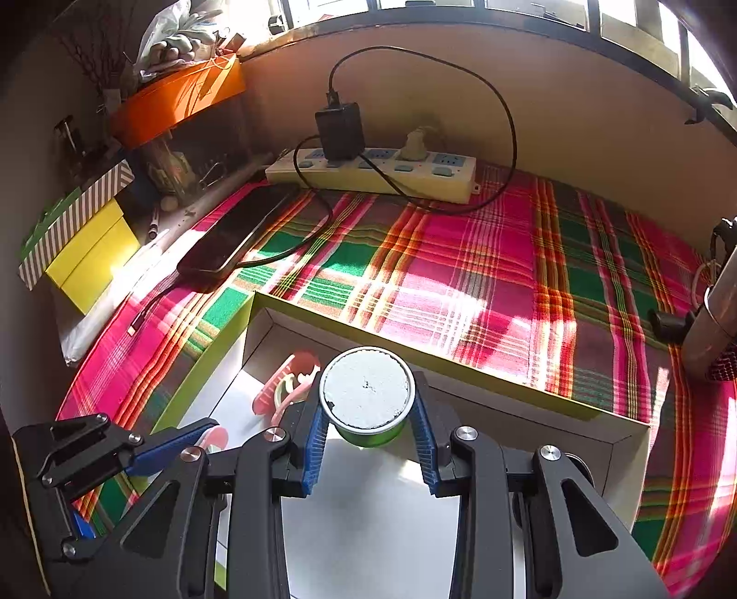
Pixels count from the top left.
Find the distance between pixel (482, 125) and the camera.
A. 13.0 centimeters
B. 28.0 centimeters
B
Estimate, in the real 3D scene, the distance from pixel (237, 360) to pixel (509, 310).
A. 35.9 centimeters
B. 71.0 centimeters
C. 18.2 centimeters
C
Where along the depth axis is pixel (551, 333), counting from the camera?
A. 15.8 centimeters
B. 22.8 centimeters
A
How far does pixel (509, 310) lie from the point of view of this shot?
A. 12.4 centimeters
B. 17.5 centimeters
B
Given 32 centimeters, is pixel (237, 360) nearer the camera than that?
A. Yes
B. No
A
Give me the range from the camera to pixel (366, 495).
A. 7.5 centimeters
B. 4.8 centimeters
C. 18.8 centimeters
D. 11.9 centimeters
D
